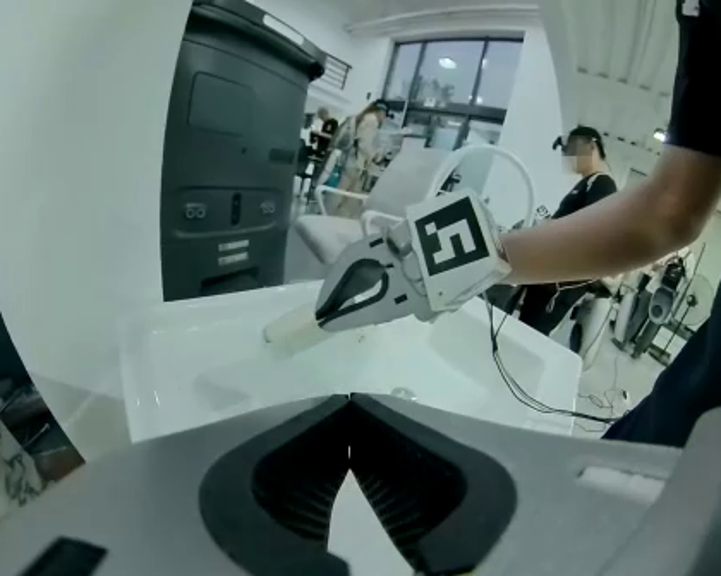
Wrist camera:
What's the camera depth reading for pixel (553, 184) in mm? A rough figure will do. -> 3382 millimetres
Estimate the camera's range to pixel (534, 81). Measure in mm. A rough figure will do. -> 3113 millimetres
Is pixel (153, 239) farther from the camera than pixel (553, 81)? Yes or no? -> No
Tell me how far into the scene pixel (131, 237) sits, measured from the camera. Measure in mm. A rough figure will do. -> 233 millimetres
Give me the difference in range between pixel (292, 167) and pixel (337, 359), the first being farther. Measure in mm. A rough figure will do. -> 335 millimetres
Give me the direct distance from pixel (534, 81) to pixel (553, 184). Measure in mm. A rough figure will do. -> 1857 millimetres
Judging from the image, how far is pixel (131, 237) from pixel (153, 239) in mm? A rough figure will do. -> 27 millimetres
